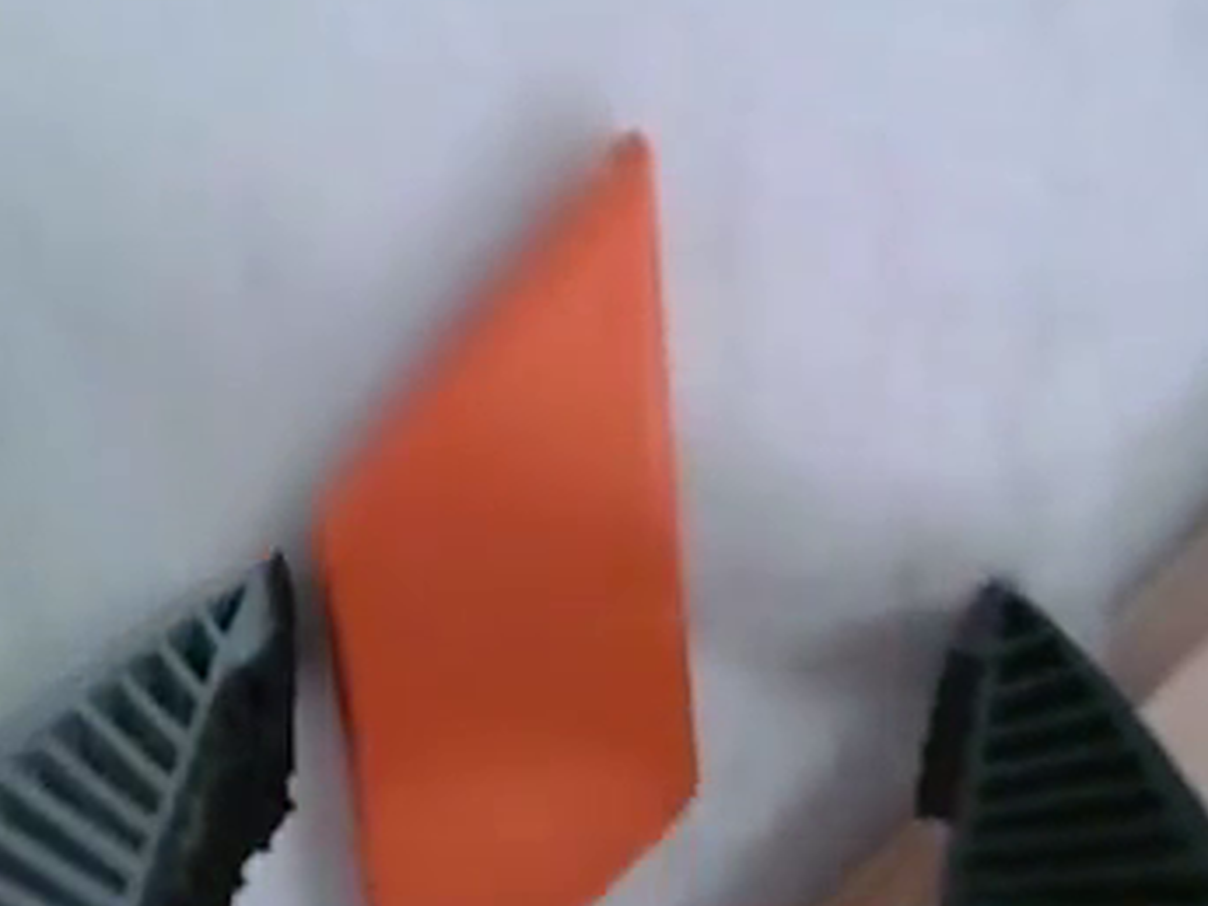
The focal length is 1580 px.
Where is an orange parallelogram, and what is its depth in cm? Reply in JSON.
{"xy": [519, 617], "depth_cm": 11.1}
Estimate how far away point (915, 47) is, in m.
0.10
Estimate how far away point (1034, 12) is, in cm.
10.4
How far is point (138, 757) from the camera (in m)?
0.10
